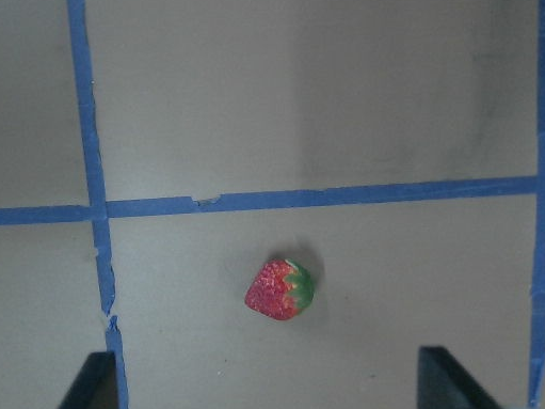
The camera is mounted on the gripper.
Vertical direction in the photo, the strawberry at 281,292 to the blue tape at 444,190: up.
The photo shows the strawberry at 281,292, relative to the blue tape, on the left.
